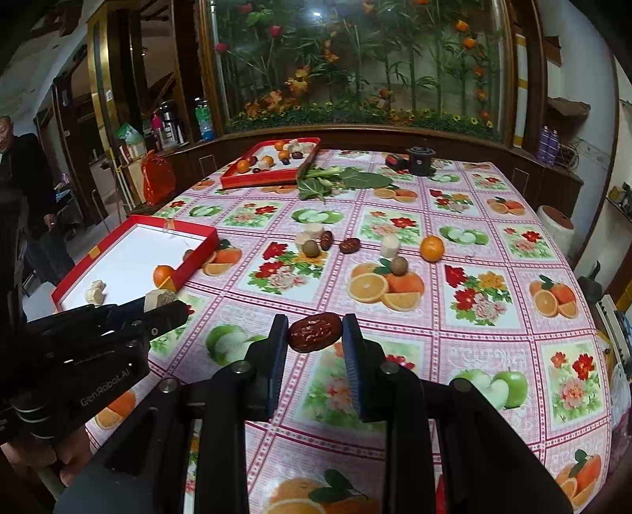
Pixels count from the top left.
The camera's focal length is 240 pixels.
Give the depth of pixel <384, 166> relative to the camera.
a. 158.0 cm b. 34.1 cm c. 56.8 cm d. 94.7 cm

c

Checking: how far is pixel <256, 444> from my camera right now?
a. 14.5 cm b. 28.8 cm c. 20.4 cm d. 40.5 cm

a

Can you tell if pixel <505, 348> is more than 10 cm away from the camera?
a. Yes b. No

a

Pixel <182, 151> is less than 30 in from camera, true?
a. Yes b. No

b

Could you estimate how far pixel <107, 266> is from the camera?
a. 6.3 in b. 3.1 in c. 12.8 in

c

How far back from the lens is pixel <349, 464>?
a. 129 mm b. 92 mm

a

